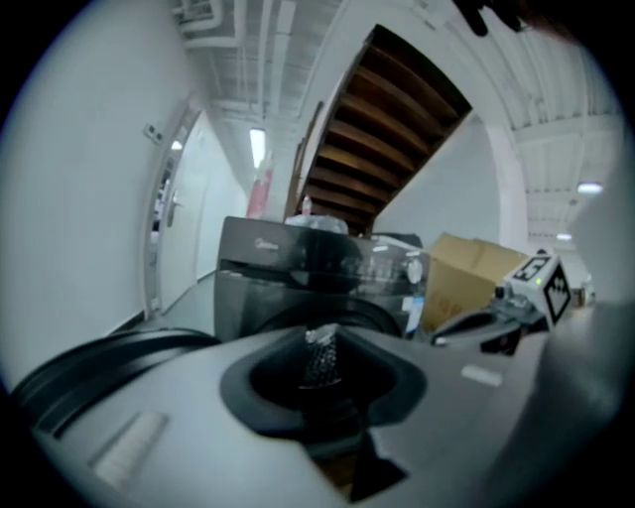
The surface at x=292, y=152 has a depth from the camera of 2.281 metres.
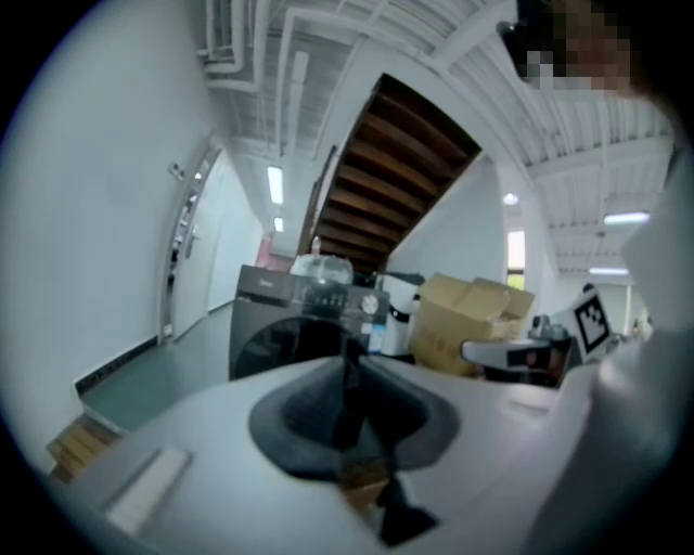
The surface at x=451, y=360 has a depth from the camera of 0.771 metres.
